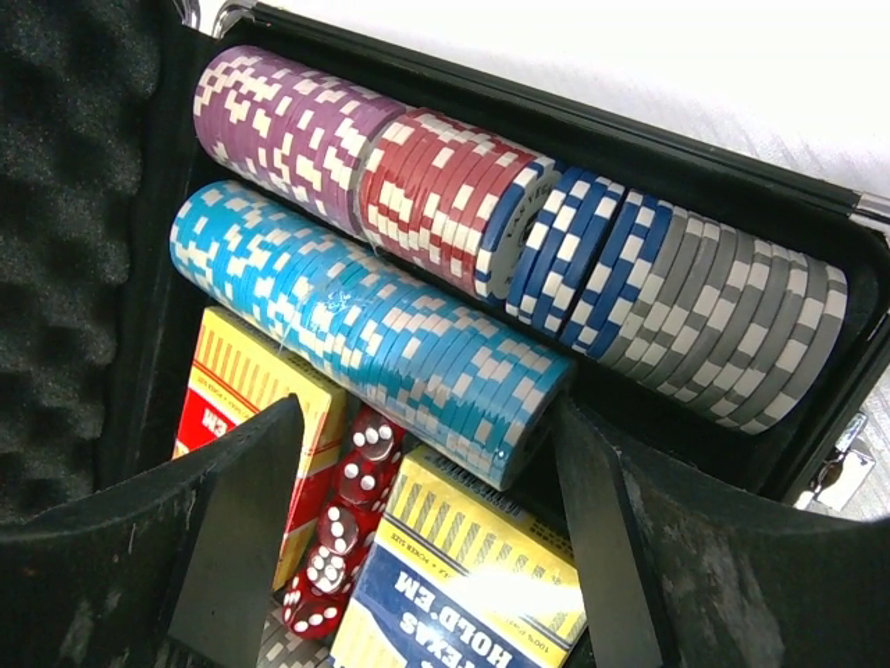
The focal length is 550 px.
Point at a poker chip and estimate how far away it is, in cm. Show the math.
Location: (391, 337)
Edge pixels: (331, 376), (391, 266)
Size in pixels = sqrt((391 - 331)**2 + (376 - 266)**2) = 125 px
Actual size ~ 3.6 cm
Distance = focal length * actual size / size in pixels = 550 * 3.6 / 125 = 15.8 cm
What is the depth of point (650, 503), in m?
0.080
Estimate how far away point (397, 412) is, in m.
0.148
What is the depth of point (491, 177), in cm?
12.4
